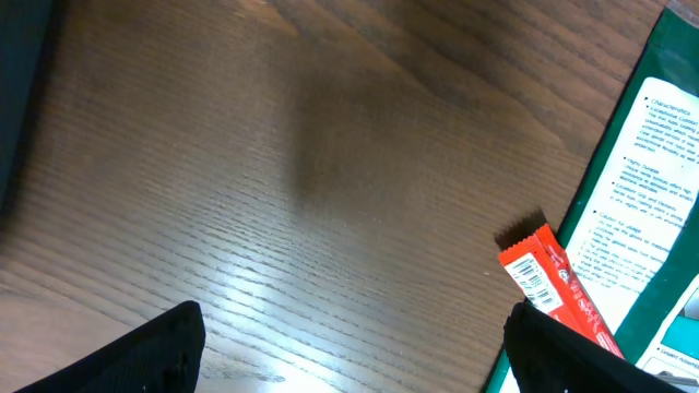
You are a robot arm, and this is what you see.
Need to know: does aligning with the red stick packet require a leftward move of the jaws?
Nope
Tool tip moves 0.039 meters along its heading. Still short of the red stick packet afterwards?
Yep
